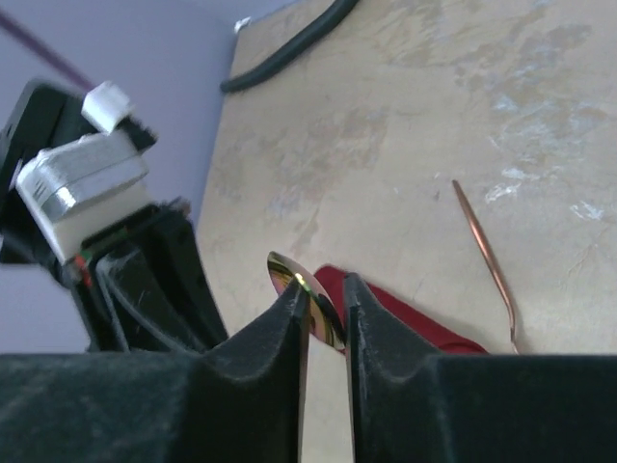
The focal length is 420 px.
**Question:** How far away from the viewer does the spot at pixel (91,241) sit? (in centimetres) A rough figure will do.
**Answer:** 22 cm from the camera.

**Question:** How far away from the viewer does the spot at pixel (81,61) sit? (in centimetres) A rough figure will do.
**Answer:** 68 cm from the camera.

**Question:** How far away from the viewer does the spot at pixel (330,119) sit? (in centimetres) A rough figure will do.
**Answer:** 57 cm from the camera.

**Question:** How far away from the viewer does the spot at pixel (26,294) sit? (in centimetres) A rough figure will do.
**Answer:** 64 cm from the camera.

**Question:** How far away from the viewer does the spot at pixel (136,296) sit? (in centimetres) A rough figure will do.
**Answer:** 23 cm from the camera.

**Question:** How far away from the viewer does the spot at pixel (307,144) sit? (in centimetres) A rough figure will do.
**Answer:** 59 cm from the camera.

